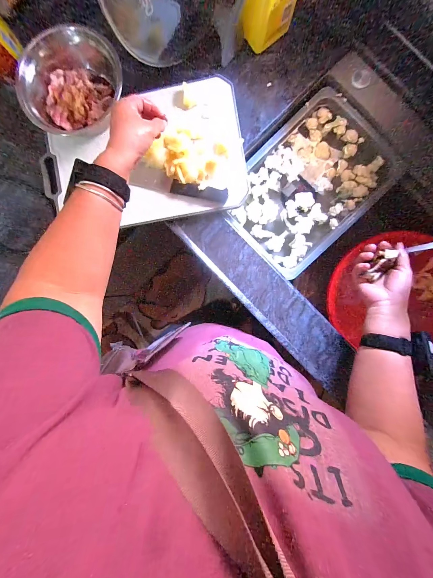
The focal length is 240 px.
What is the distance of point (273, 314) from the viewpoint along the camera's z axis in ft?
1.563

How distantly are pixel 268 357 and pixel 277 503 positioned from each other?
20.3 cm

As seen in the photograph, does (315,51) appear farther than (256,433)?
Yes

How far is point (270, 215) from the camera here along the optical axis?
0.517 meters

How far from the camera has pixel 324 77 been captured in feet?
1.497

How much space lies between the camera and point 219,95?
45.0 cm

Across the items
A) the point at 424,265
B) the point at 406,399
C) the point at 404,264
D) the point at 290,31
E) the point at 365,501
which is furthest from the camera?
the point at 424,265

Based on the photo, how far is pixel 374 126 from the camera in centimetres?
47.4

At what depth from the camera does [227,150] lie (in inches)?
17.63

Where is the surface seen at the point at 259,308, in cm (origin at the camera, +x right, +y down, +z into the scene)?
(8.7, 3.8, 47.7)

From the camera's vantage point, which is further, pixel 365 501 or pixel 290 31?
pixel 290 31

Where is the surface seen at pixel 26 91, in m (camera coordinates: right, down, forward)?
(-0.340, -0.353, 0.425)

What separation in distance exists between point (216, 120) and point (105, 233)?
0.324m

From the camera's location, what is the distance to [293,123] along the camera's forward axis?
49.1cm

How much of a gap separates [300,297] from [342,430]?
0.269m

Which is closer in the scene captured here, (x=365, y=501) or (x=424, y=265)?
(x=365, y=501)

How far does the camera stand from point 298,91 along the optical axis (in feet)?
1.510

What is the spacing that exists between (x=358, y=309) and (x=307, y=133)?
0.388m

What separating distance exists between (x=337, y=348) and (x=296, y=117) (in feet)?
1.560

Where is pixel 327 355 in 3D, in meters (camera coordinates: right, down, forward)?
(0.219, 0.132, 0.470)

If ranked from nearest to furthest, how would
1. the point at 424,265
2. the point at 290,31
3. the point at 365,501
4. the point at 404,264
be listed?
the point at 365,501 → the point at 404,264 → the point at 290,31 → the point at 424,265

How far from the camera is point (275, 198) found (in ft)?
1.695

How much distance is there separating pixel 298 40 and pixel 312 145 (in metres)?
0.178
